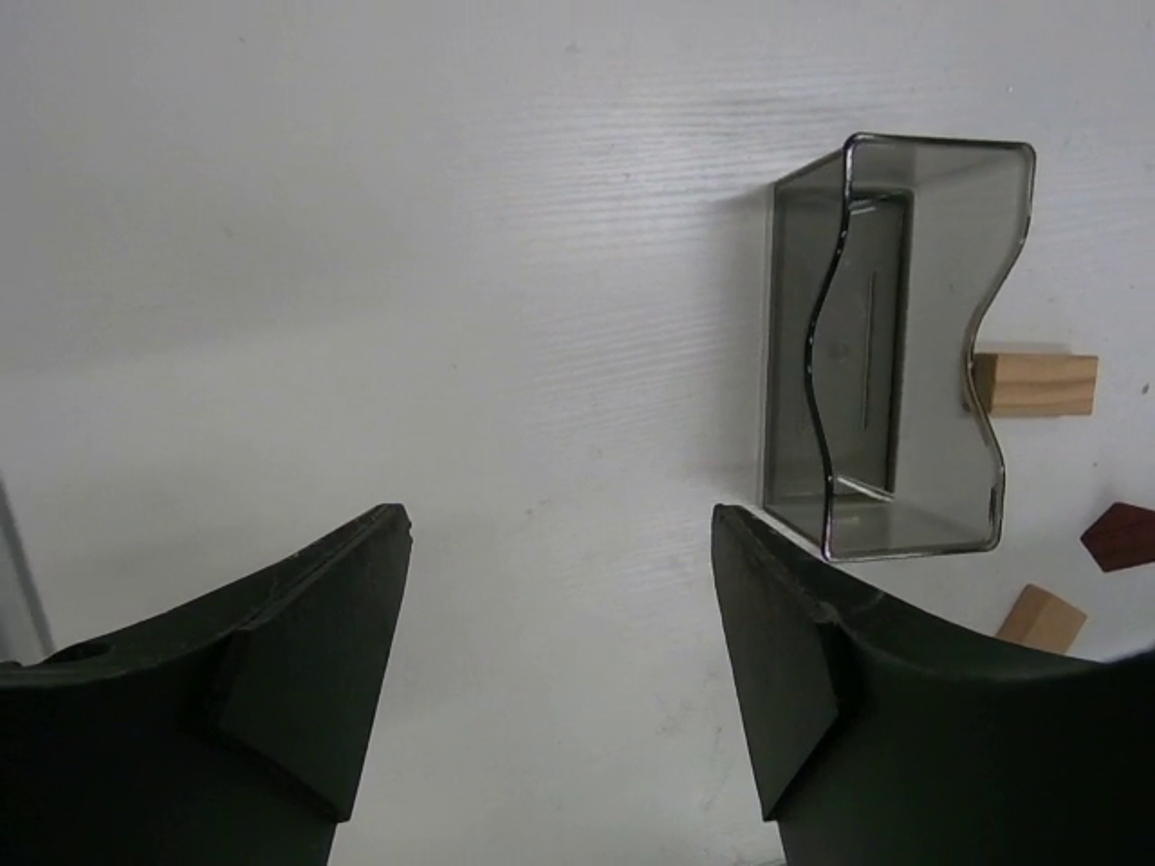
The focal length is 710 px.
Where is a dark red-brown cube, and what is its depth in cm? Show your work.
Pixel: (1119, 534)
Endpoints: (1118, 502), (1118, 569)
Size in the image = 569 - 502 = 67 px
Real size ≈ 3.7 cm
Distance from the camera = focal length · real size / size in the image = 710 · 3.7 / 67 = 39.2 cm
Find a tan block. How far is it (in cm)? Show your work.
Pixel: (1033, 383)
Endpoints: (1036, 352), (1036, 417)
Size in the image = 417 - 352 = 65 px
Real size ≈ 3.1 cm
Distance from the camera = focal length · real size / size in the image = 710 · 3.1 / 65 = 33.9 cm
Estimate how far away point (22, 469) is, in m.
0.270
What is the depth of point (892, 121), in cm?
31.8
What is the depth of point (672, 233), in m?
0.306
